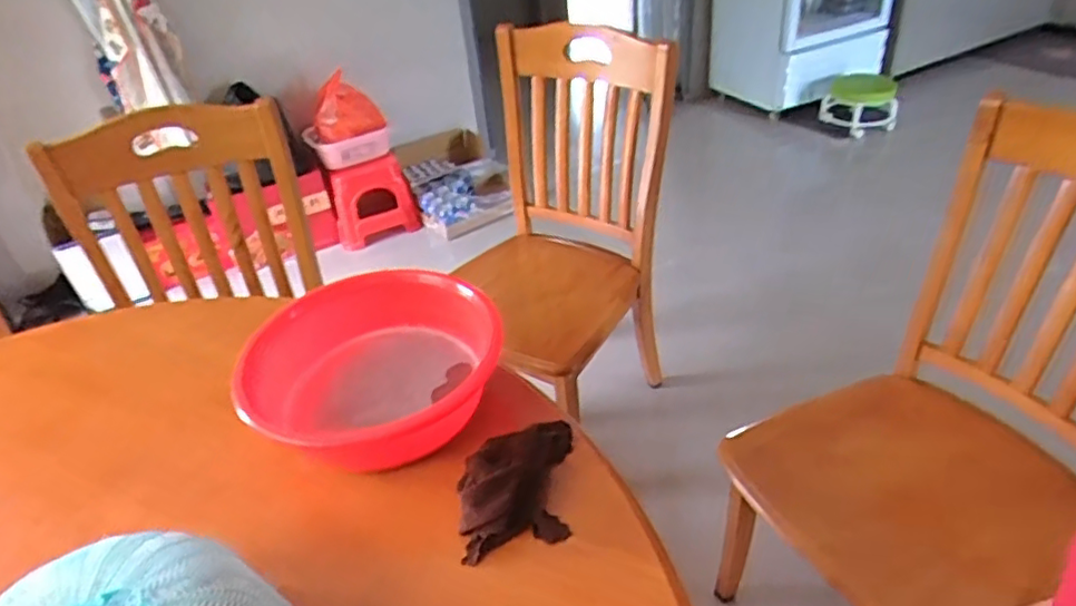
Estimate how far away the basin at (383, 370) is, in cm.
72.2
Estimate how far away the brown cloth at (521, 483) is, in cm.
65.3
